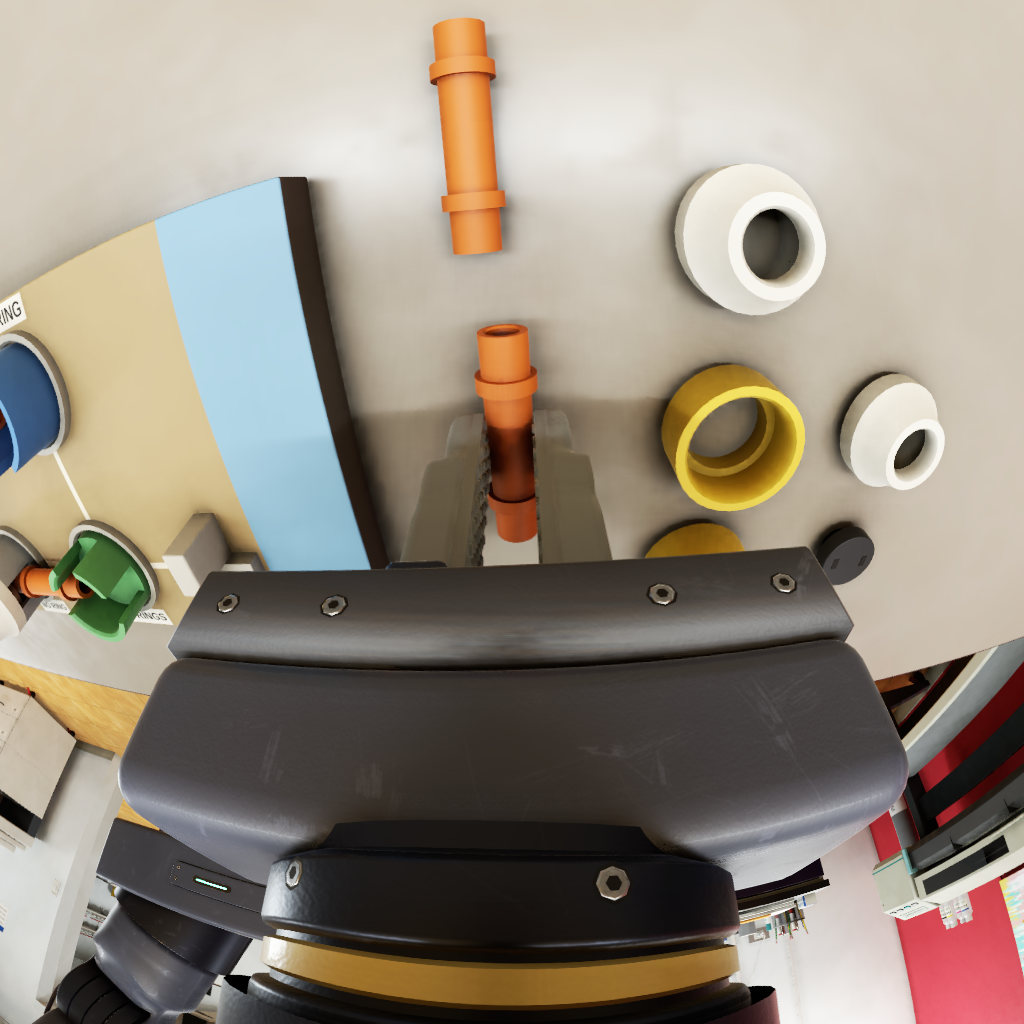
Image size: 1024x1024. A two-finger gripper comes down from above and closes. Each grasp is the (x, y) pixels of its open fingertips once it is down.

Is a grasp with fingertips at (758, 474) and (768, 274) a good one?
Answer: No

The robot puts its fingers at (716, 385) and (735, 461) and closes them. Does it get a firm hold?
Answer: No

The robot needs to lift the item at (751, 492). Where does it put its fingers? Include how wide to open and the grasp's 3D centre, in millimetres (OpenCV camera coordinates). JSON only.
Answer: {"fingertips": [[649, 481], [794, 368]], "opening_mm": 72, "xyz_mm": [79, -32, 174]}

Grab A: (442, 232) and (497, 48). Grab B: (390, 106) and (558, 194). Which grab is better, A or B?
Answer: B

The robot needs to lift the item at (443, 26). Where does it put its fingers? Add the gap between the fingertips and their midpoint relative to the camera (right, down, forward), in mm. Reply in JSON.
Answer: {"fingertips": [[408, 145], [532, 132]], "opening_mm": 38, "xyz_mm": [-13, -112, 119]}

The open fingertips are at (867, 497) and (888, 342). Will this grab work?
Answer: Yes

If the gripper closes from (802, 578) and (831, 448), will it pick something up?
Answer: No

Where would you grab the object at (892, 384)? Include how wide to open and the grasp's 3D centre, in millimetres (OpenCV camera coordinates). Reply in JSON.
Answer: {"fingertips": [[832, 487], [925, 359]], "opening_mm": 72, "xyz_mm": [156, -37, 168]}

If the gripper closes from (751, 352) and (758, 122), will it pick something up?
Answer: Yes

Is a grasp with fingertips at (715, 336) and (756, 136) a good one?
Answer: Yes

